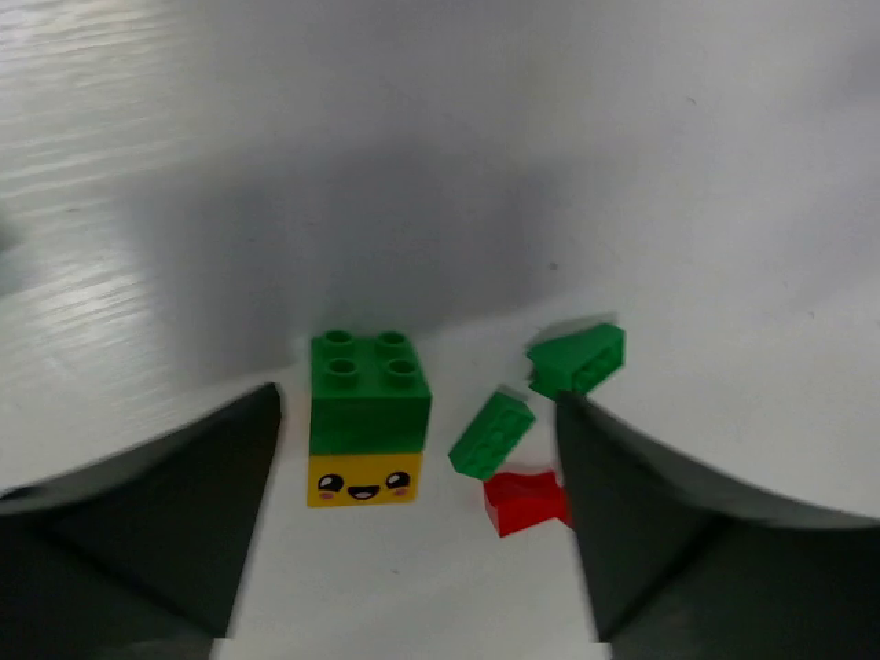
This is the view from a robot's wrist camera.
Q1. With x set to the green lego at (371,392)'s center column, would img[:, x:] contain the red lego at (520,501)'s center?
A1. yes

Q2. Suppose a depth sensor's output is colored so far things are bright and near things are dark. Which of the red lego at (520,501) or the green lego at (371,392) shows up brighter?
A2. the red lego

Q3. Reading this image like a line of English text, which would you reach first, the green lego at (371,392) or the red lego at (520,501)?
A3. the green lego

